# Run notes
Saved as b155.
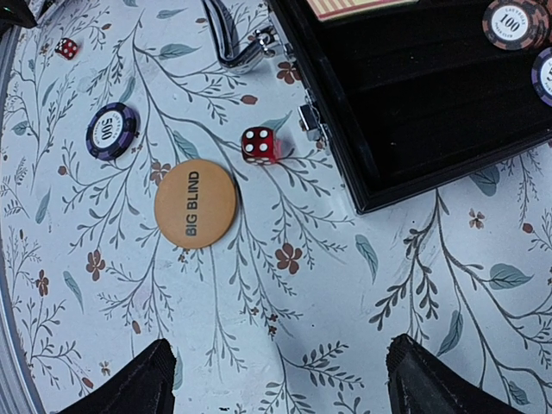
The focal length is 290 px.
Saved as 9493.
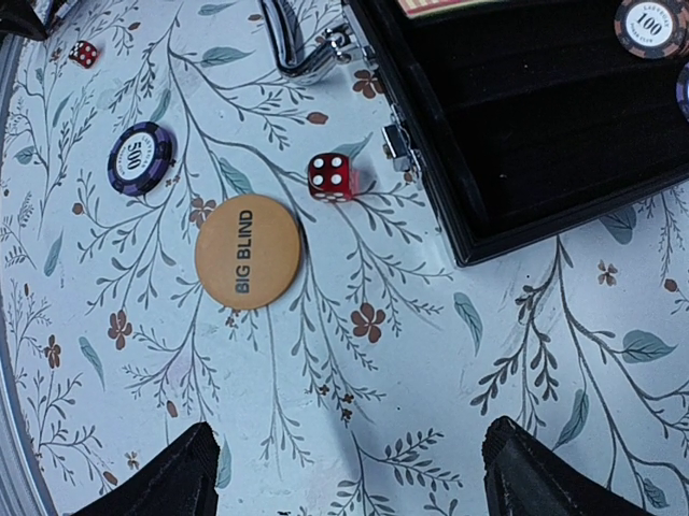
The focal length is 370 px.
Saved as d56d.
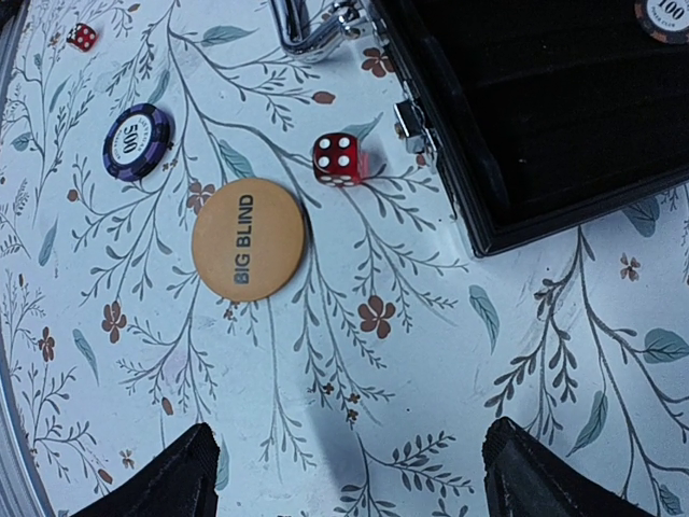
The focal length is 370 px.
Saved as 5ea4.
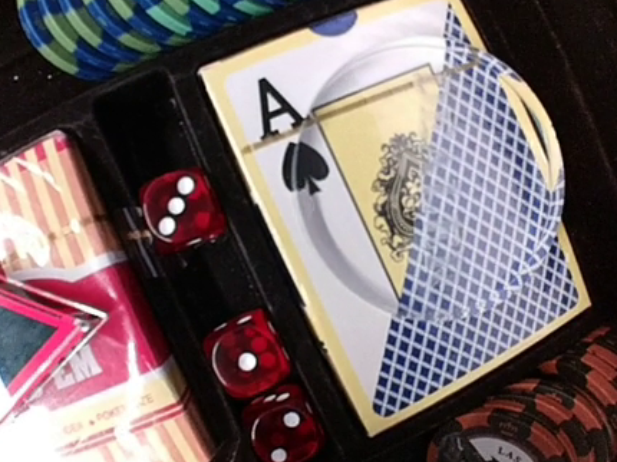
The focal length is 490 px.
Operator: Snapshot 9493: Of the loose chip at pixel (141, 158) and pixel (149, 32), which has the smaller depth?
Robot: I'd say the loose chip at pixel (141, 158).
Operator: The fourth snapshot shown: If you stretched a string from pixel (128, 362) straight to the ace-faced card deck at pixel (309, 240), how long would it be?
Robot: Just about 1.8 inches.
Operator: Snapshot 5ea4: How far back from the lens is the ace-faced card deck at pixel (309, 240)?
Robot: Its depth is about 4.0 inches.
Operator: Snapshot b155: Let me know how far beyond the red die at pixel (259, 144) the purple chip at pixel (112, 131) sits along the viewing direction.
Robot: 1.0 inches more distance.
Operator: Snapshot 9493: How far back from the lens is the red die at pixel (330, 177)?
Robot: I'd estimate 5.3 inches.
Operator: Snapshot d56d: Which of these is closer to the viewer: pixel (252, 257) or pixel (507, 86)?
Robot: Pixel (507, 86) is nearer the lens.
